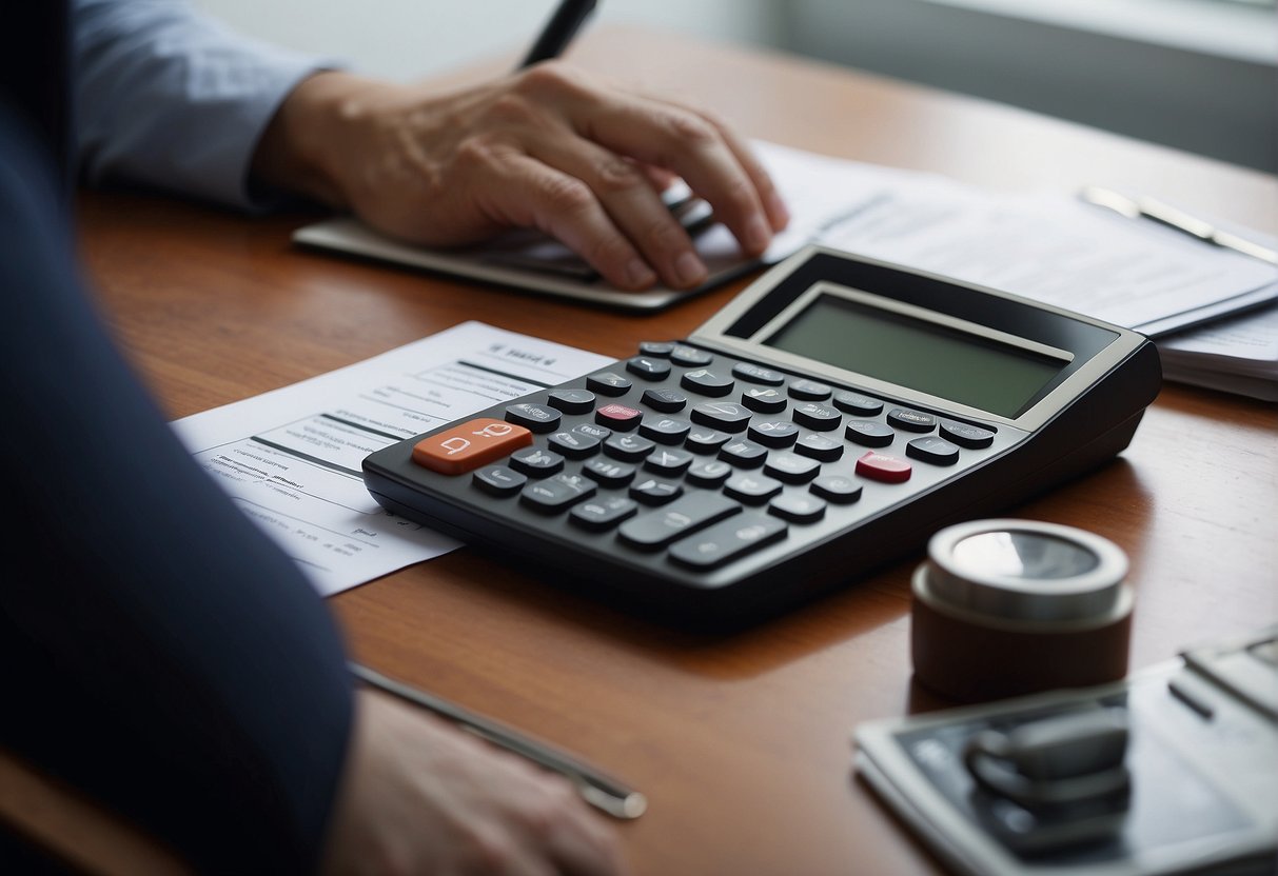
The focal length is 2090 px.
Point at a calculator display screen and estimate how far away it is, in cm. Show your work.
Position in the image: (917, 354)
Edges: (786, 323), (1044, 384)
Span in pixels = √((1044 - 786)² + (384 - 323)²) = 265 px
Physical span ≈ 7.1 cm
Depth = focal length × physical span / span in pixels = 2090 × 7.1 / 265 = 56.0 cm
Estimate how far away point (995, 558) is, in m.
0.450
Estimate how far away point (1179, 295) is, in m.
0.621
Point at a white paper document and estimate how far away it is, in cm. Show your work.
Position in the image: (349, 425)
Edges: (241, 505), (591, 353)
Span in pixels = √((591 - 241)² + (505 - 353)²) = 382 px
Physical span ≈ 10.4 cm
Depth = focal length × physical span / span in pixels = 2090 × 10.4 / 382 = 56.9 cm
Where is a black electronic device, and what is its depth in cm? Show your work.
Position in the image: (780, 438)
Edges: (390, 509), (1157, 361)
Span in pixels = √((1157 - 390)² + (509 - 361)²) = 781 px
Physical span ≈ 19.5 cm
Depth = focal length × physical span / span in pixels = 2090 × 19.5 / 781 = 52.2 cm
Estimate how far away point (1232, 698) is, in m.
0.432
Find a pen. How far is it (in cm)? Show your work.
Position in the image: (522, 745)
Edges: (348, 664), (644, 810)
Span in pixels = √((644 - 348)² + (810 - 664)²) = 330 px
Physical span ≈ 6.9 cm
Depth = focal length × physical span / span in pixels = 2090 × 6.9 / 330 = 43.7 cm
